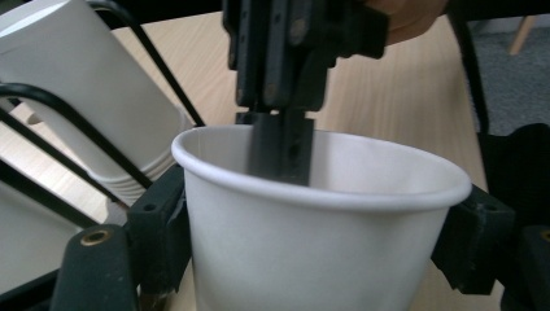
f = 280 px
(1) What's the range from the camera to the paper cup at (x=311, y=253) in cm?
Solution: The paper cup at (x=311, y=253) has a depth from the camera of 5.3 cm.
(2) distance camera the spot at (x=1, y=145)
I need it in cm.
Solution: The spot at (x=1, y=145) is at a depth of 36.6 cm.
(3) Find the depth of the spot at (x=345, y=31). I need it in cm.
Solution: The estimated depth of the spot at (x=345, y=31) from the camera is 9.2 cm.
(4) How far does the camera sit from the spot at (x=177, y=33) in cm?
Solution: The spot at (x=177, y=33) appears at a camera distance of 46.5 cm.
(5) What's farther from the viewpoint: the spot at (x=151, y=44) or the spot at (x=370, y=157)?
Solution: Ranking the spot at (x=151, y=44) and the spot at (x=370, y=157) by depth, the farther comes out as the spot at (x=151, y=44).
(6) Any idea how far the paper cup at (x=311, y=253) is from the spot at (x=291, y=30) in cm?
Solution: Straight-line distance, the paper cup at (x=311, y=253) to the spot at (x=291, y=30): 7.0 cm.
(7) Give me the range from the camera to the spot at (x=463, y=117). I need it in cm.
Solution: From the lens, the spot at (x=463, y=117) is about 21.3 cm away.
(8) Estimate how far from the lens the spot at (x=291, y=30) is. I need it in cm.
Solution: The range from the camera to the spot at (x=291, y=30) is 9.1 cm.
